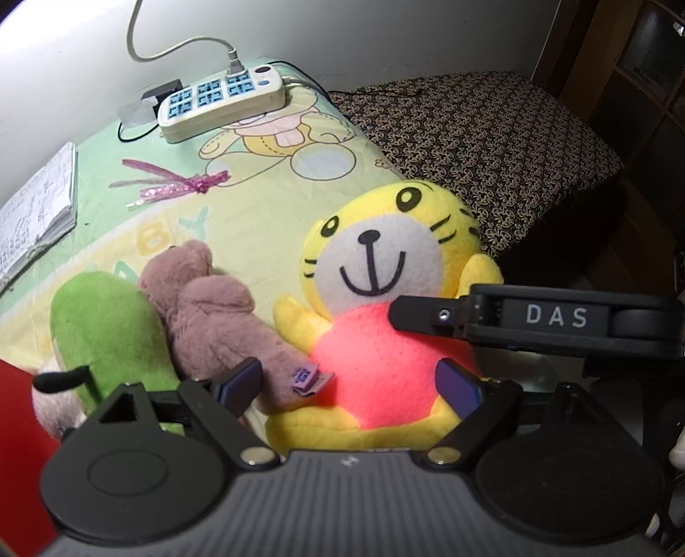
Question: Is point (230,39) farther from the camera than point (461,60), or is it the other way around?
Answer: Point (461,60).

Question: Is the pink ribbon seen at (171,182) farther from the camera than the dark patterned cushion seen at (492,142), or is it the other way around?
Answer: The dark patterned cushion.

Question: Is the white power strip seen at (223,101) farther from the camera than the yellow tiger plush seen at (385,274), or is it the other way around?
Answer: The white power strip.

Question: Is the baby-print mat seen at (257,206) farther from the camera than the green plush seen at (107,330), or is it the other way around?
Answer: The baby-print mat.

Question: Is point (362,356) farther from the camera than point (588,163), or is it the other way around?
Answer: Point (588,163).

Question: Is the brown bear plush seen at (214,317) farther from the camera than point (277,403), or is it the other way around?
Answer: The brown bear plush seen at (214,317).

